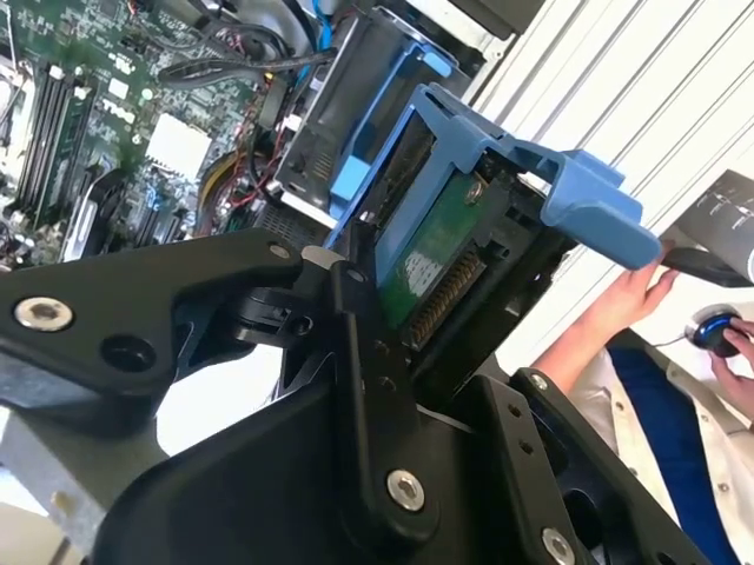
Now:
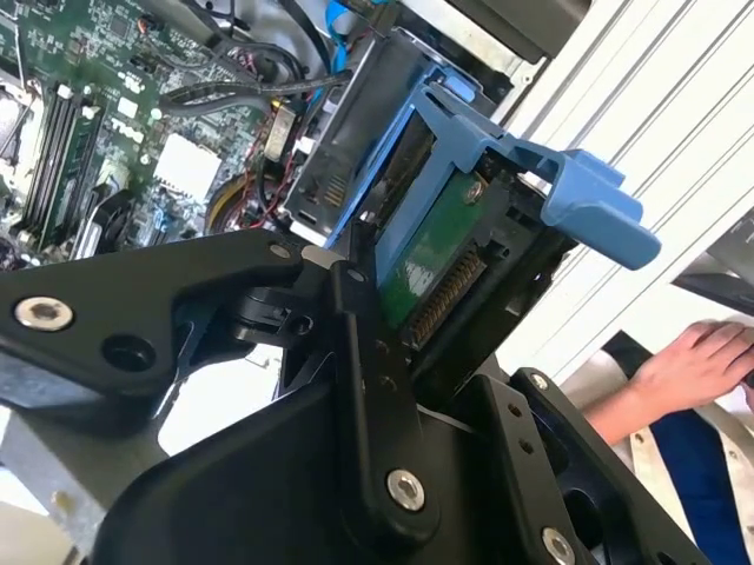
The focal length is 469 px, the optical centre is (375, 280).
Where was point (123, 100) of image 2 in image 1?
[113, 81]
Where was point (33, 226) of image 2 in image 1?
[27, 207]
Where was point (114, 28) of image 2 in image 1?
[104, 10]
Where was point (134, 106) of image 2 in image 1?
[125, 87]
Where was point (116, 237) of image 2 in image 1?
[109, 216]
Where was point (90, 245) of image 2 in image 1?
[85, 223]
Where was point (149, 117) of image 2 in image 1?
[139, 97]
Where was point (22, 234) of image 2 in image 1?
[16, 215]
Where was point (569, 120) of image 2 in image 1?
[545, 98]
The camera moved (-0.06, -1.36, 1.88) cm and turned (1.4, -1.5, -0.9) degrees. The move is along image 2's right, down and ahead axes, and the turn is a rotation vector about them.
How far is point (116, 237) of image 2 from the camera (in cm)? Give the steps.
Match in image 1: (109, 216)
Lens distortion: small
Without the rotation = (109, 216) rotated by (-1.4, 1.5, 0.9) degrees = (127, 224)
Shift in y = 224 - 237 = -13 px
Pixels from centre = 224 - 280 = -56 px
Depth = (focal length * move down - pixels from centre * move ahead) / shift = (469 * (-1.36) - (-56) * 1.88) / (-13) = (-637.84 - (-105.28)) / (-13) = -532.56 / (-13) = 41.0 cm
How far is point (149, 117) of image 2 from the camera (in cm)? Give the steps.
Match in image 1: (139, 97)
Lens distortion: small
Without the rotation = (139, 97) rotated by (-1.4, 1.5, 0.9) degrees = (159, 109)
Shift in x = 159 - 149 = 10 px
Pixels from centre = 159 - 375 = -216 px
Depth = (focal length * move right - pixels from centre * move ahead) / shift = (469 * (-0.06) - (-216) * 1.88) / 10 = (-28.14 - (-406.08)) / 10 = 377.94 / 10 = 37.8 cm
